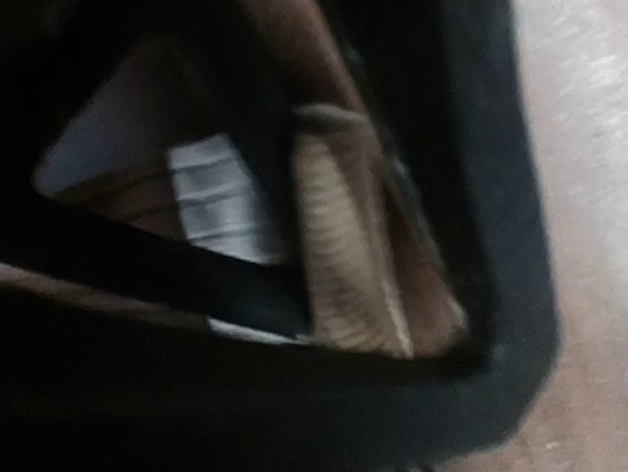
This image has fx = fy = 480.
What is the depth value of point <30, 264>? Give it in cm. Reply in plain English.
Seen from the camera, point <30, 264> lies at a depth of 6.6cm.
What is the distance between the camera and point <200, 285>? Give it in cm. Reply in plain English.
From the viewpoint of this photo, point <200, 285> is 7.7cm away.
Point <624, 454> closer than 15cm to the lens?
yes
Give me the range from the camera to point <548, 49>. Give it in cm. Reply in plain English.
Point <548, 49> sits 7.4cm from the camera.
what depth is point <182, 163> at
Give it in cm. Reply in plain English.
Point <182, 163> has a depth from the camera of 9.6cm.
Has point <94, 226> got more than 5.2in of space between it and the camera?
no
